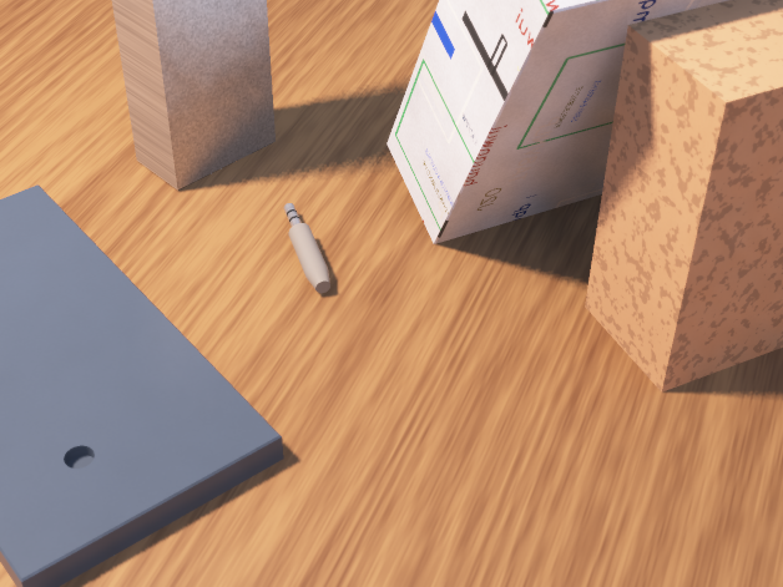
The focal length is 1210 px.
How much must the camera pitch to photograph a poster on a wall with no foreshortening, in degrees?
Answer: Roughly 41 deg.
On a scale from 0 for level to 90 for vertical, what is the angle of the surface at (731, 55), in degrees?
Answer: Roughly 0 deg.
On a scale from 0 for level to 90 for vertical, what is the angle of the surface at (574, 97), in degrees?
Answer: Roughly 64 deg.
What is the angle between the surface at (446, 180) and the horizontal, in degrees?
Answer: Roughly 90 deg.
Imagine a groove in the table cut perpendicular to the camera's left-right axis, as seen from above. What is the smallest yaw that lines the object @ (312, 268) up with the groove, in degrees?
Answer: Roughly 18 deg.
